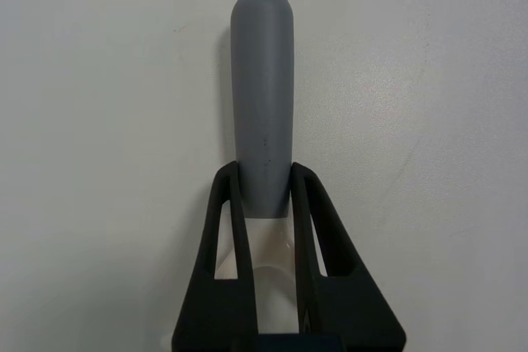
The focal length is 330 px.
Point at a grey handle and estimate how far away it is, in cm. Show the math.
Pixel: (261, 103)
Endpoints: (233, 109), (293, 109)
Size in pixels = 293 − 233 = 60 px
Real size ≈ 2.2 cm
Distance from the camera = focal length × real size / size in pixels = 330 × 2.2 / 60 = 12.1 cm
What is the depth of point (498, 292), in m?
0.137
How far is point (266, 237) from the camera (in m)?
0.132
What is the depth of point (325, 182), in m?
0.140
